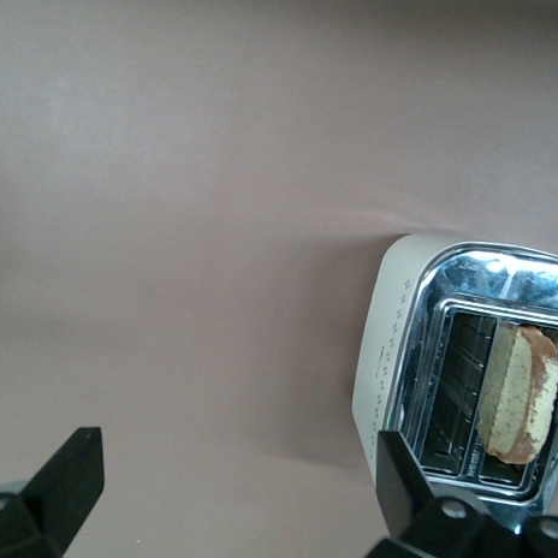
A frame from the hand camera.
Q: how wide would u say the bread at pixel 518,392 is
In inches, please.
A: 2.1
Q: i need the depth for the toaster
In inches, please.
A: 14.3
Q: how far is the toaster at pixel 446,290 from the bread at pixel 518,392 in real life
In inches, please.
A: 3.6
Q: Work out how far the bread at pixel 518,392 is from the camera's viewpoint. In inches, please.
A: 13.4
